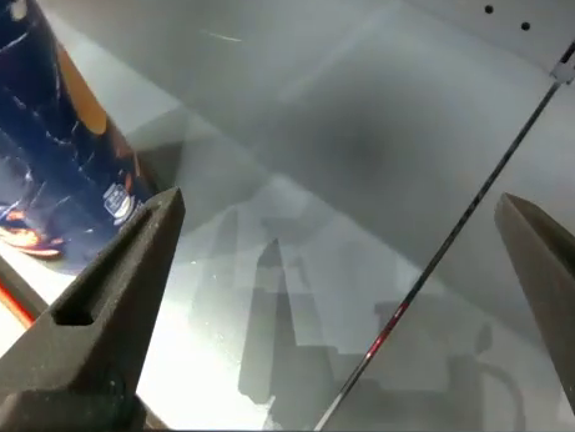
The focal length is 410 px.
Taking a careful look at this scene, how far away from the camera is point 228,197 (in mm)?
229

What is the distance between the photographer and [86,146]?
0.492ft

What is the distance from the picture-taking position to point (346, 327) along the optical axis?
0.639 ft

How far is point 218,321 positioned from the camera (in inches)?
7.75

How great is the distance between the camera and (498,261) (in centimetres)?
20.7

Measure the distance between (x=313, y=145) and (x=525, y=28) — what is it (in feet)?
0.521

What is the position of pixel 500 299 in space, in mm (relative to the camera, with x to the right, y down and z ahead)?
(107, 42, 198)

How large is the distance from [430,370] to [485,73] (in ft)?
0.635

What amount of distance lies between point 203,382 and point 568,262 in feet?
0.497

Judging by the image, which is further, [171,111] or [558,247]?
[171,111]

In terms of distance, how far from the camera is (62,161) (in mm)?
143

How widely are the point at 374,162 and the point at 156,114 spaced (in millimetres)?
138

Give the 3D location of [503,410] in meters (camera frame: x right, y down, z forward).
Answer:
(0.096, 0.087, 0.176)

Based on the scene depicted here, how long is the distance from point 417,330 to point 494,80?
173mm

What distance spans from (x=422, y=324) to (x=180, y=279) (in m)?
0.122

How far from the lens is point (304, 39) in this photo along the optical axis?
0.924ft

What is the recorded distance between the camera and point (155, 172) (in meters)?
0.239

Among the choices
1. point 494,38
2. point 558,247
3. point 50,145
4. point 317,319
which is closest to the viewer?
point 558,247

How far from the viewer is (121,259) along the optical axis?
0.092m

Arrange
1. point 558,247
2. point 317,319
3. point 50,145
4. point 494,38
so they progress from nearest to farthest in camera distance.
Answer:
point 558,247, point 50,145, point 317,319, point 494,38

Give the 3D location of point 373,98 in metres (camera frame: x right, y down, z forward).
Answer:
(0.055, -0.075, 0.255)

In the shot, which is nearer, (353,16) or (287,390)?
(287,390)

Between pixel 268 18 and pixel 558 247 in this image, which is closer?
pixel 558 247
